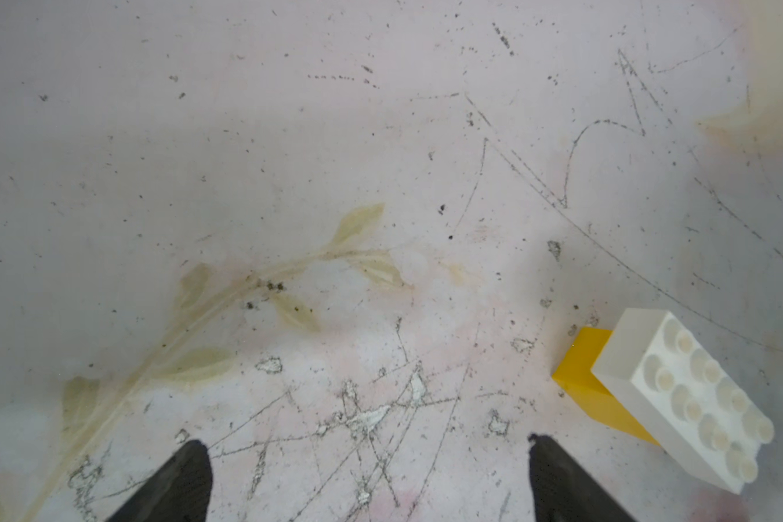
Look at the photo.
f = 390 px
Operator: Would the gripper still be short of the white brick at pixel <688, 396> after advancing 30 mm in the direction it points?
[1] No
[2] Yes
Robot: 2
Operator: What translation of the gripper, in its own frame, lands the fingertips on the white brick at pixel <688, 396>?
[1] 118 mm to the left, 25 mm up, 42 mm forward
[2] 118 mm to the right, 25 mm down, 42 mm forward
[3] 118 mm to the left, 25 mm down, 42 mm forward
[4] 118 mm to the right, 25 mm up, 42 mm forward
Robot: 2
